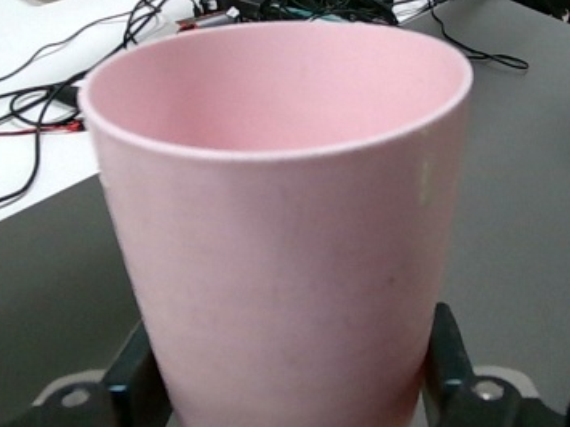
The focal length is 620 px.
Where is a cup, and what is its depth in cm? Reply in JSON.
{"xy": [280, 158], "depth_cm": 8.3}
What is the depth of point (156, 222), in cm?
9.3
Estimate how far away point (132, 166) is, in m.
0.089
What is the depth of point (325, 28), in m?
0.145
